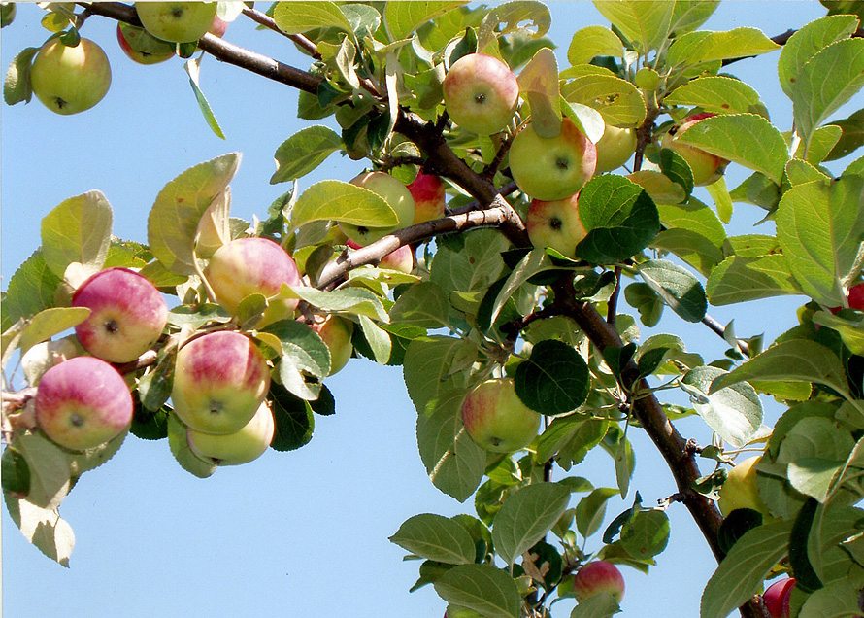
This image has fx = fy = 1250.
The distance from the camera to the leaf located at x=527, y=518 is 1016 mm.
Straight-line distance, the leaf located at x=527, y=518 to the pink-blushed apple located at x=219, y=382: 362 mm.
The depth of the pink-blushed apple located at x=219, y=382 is 745 mm.
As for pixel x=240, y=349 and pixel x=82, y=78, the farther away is pixel x=82, y=78.
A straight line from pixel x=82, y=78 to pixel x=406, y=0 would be 286 mm long.
